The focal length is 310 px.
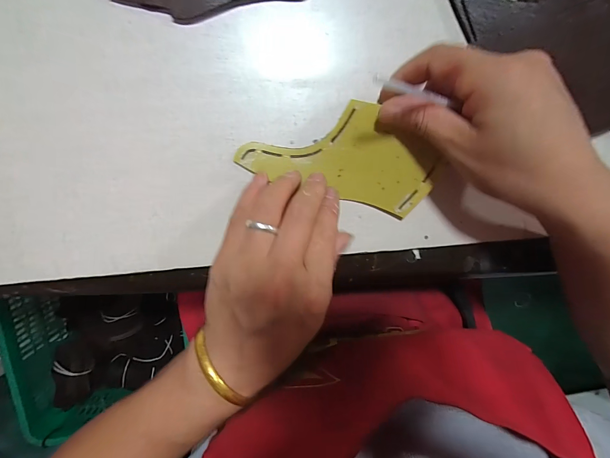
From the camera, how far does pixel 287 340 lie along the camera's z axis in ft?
0.624

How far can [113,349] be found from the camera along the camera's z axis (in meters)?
0.819

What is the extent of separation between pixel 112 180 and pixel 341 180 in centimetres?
16.8

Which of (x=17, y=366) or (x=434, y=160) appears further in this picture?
(x=17, y=366)

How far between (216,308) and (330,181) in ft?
0.389

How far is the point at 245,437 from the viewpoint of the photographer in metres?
0.182

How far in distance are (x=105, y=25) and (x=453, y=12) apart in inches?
9.51

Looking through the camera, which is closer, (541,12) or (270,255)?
(270,255)

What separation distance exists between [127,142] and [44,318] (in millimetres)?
881

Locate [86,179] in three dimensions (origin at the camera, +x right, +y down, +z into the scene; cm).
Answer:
(-15.9, -3.6, 23.1)

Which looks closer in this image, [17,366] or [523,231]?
[523,231]

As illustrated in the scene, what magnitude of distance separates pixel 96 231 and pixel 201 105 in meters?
0.123

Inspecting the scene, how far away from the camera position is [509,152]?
0.546 feet

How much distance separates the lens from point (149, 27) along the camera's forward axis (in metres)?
0.217

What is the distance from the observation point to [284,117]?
0.754 ft

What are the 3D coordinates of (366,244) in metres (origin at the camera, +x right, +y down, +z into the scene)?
(0.048, 0.012, 0.247)

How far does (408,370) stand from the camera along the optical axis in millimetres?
160

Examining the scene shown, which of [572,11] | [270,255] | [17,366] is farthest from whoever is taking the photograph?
[17,366]

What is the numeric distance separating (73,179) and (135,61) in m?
0.095

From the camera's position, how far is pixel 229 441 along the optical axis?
0.605 ft

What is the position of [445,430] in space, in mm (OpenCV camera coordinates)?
(76, 108, 168)

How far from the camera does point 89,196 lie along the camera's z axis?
234 mm

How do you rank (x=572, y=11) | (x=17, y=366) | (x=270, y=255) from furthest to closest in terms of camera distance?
(x=17, y=366) → (x=572, y=11) → (x=270, y=255)
